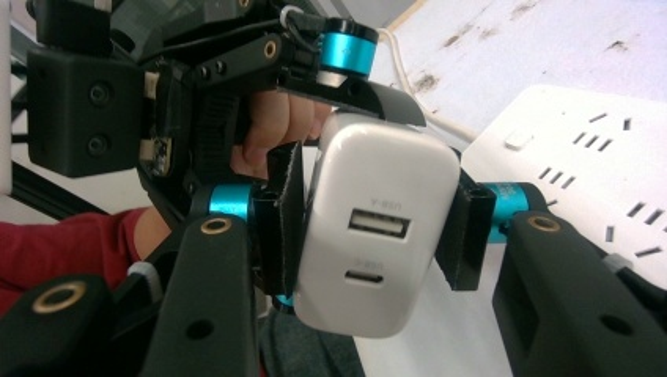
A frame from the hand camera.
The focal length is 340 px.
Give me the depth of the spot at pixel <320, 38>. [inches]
4

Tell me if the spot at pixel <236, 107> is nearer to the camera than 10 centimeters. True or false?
false

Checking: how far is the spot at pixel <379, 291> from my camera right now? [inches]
4

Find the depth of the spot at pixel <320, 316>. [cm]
9

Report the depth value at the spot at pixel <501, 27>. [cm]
33

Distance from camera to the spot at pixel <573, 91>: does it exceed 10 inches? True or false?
false

